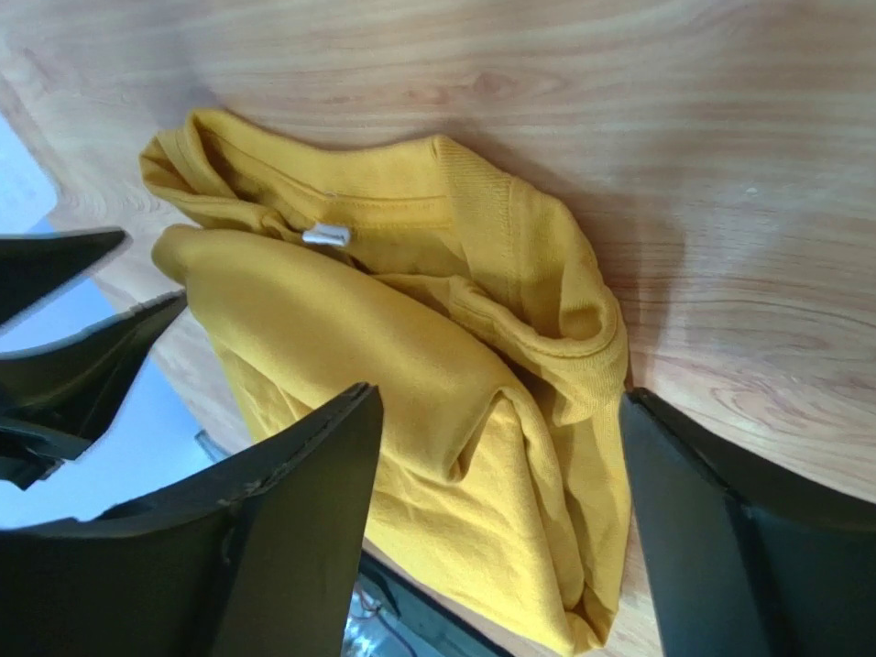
Prompt: Project the fingertip-to-yellow cloth seen at (460, 314) vector onto the approach axis: how long is it?
Response: Around 3 cm forward.

Prompt: Is the gripper's aim off the small white tag seen at (326, 234) by no more than 5 cm? (yes/no)
Response: no

Prompt: distance from camera to the small white tag seen at (326, 234)?
Response: The small white tag seen at (326, 234) sits about 21 cm away.

Prompt: If the jaws kept going straight ahead, would they pass within 3 cm of the yellow cloth seen at (460, 314)? (yes/no)
Response: yes

